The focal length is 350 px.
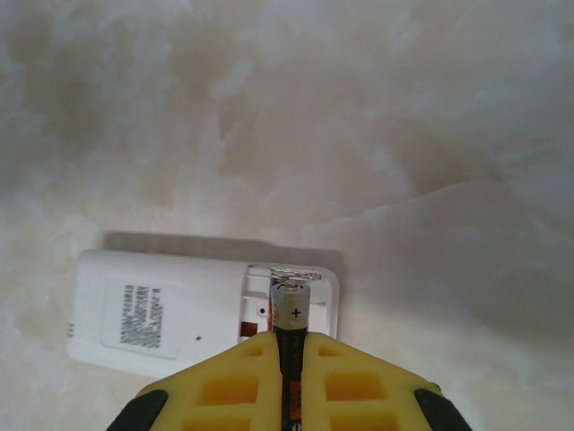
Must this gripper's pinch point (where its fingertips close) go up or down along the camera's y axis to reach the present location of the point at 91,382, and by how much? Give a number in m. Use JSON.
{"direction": "down", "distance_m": 0.048}

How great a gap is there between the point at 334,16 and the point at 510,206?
0.114 m

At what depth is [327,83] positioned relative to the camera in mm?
160

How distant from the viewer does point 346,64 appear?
15.8 centimetres

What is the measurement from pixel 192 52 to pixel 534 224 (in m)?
0.177

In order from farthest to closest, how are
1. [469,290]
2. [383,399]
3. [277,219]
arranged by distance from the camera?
[277,219] > [469,290] > [383,399]

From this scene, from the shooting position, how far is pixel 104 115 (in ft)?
0.651

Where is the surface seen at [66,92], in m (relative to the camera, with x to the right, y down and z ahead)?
(-0.133, -0.076, 0.210)

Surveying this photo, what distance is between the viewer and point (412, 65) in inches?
5.88

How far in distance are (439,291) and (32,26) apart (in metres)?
0.286

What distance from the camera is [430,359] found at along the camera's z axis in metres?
0.133

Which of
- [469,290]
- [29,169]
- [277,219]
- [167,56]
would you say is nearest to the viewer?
[469,290]

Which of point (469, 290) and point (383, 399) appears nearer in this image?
point (383, 399)

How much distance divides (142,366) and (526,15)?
0.213 meters

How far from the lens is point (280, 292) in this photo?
3.47 inches

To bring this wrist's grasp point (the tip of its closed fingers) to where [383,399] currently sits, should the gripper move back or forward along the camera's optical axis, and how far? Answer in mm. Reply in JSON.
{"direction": "back", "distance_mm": 30}

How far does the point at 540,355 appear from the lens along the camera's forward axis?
122mm

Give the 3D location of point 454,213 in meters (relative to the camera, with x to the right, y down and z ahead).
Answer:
(0.065, -0.002, 0.137)

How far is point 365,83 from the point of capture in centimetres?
15.5

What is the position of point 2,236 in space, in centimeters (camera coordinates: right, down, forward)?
(-17.2, 1.0, 21.1)

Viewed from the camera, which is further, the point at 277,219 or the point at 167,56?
the point at 167,56

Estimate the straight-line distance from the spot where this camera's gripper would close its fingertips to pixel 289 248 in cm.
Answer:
6.6

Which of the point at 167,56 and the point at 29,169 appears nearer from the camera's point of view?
the point at 167,56

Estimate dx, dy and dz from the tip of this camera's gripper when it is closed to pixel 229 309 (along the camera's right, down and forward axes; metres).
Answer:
(-0.024, 0.001, 0.048)

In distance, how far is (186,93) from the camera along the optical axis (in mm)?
183

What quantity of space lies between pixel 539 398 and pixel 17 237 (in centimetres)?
26.7

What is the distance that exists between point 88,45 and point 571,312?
273mm
